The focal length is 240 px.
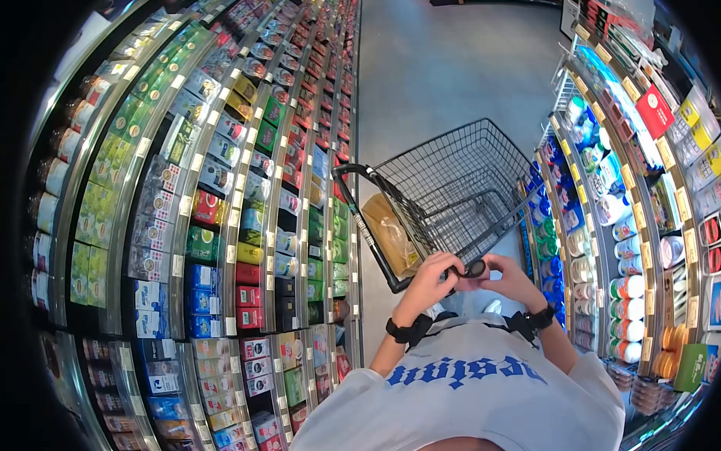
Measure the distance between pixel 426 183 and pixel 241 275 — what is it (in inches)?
33.37

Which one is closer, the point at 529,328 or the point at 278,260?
the point at 529,328

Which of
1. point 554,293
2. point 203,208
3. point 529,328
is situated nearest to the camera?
point 529,328

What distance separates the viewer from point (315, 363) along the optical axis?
1111mm

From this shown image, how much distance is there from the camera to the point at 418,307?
1.317 feet

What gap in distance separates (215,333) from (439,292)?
736 millimetres

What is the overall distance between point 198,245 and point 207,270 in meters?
0.089

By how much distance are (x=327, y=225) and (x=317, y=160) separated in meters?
0.433

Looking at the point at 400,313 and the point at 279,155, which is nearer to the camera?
the point at 400,313

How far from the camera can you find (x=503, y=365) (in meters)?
0.261

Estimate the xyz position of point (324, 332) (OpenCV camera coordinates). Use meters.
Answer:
(-0.215, 0.609, 1.250)

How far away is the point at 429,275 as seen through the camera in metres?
0.403

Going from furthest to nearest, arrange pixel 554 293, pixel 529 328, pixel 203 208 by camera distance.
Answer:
pixel 554 293
pixel 203 208
pixel 529 328

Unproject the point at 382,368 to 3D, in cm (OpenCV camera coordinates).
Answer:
(3.9, 27.6, 39.7)

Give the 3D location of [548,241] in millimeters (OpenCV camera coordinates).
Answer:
(931, 74, 909)

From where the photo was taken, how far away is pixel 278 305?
0.976 meters

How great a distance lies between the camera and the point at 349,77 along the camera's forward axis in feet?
6.855

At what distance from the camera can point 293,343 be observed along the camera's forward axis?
1003 mm

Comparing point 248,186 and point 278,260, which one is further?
point 278,260

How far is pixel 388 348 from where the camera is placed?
41.0cm

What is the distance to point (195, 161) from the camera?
25.24 inches

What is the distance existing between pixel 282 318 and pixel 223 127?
86.4cm

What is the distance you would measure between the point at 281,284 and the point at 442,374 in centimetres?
87.5
